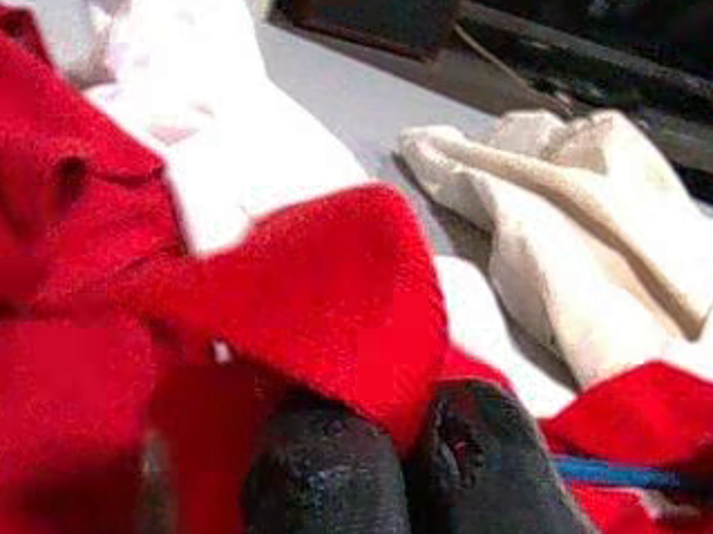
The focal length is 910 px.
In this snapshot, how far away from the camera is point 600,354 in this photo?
1.226 feet

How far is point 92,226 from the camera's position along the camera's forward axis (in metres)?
0.26

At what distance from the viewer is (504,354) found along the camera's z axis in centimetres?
38.5

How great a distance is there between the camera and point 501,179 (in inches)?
19.87

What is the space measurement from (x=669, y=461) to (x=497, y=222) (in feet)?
0.74

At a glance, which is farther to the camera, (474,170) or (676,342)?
(474,170)

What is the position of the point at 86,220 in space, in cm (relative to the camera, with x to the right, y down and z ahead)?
(-7.8, -1.4, 26.0)

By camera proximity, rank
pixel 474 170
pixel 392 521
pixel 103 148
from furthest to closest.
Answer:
pixel 474 170
pixel 103 148
pixel 392 521

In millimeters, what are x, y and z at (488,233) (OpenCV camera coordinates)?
(76, -19, 513)

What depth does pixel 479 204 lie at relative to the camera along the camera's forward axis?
50.4cm

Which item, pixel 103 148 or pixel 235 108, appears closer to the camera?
pixel 103 148

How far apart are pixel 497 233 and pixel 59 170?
0.26 m

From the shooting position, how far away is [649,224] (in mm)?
492

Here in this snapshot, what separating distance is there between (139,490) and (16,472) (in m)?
0.03

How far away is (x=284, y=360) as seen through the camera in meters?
0.08

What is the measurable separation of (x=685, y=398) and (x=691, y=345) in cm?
12.4

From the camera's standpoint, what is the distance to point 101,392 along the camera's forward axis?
0.22 metres

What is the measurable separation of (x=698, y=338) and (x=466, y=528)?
363 millimetres

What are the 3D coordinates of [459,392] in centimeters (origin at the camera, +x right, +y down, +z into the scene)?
(1.0, 1.2, 8.5)

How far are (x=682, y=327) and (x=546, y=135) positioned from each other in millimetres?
216

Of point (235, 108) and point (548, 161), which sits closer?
point (235, 108)

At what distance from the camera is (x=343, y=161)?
42.5cm

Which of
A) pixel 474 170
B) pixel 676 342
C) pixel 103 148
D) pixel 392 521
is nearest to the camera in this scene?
pixel 392 521
